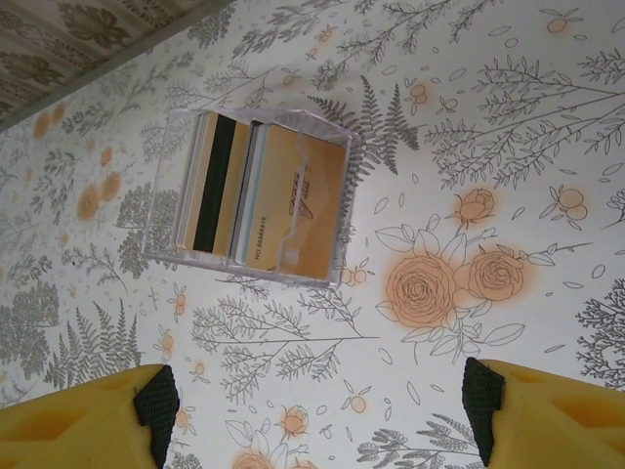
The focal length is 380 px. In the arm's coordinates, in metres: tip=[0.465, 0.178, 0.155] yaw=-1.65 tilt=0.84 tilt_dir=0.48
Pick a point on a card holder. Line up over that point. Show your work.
Card holder: at (250, 181)
Going straight down, the gripper lands at: (445, 349)
Error right in the image ≈ -0.090 m
Error up in the image ≈ 0.098 m
Image right, in the arm's axes = (cos(yaw), sin(yaw)) = (cos(-1.65), sin(-1.65)) = (-0.079, -0.997)
Image up, in the arm's axes = (-sin(yaw), cos(yaw)) = (0.997, -0.079)
Move = error right * image right + error up * image up = -0.090 * (-0.079, -0.997) + 0.098 * (0.997, -0.079) = (0.105, 0.082) m
New position = tip + move = (0.465, 0.178) + (0.105, 0.082) = (0.570, 0.260) m
Distance to move = sqrt(0.105^2 + 0.082^2) = 0.133 m
Lined up before the move (within 0.02 m)? 0.133 >= 0.02, so no
